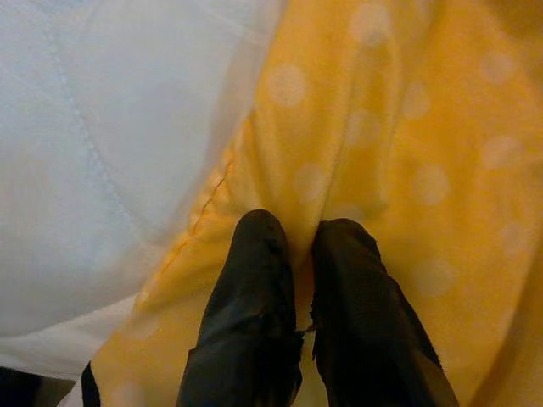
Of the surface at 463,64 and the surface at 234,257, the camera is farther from the surface at 463,64.
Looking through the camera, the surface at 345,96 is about 90 millimeters away.
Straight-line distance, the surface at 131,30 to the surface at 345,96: 69 millimeters.
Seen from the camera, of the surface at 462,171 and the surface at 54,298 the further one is the surface at 54,298.
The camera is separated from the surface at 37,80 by 107 millimeters.
